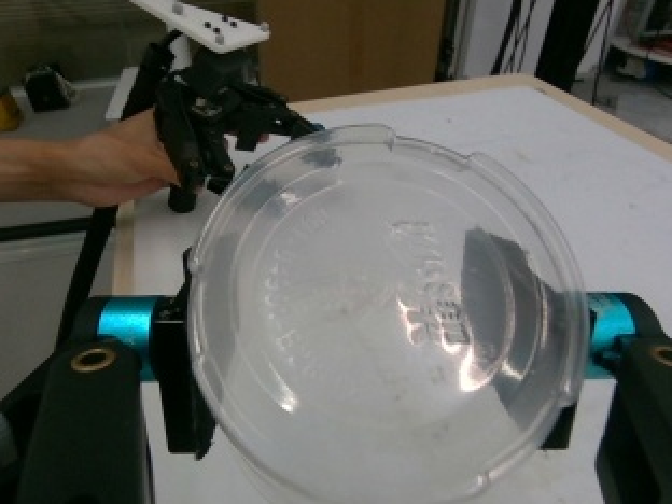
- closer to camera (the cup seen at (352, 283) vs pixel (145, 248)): The cup seen at (352, 283)
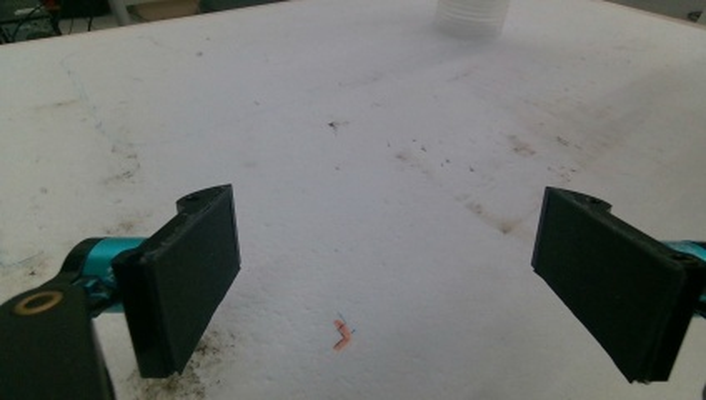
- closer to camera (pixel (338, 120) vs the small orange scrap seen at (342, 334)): The small orange scrap seen at (342, 334)
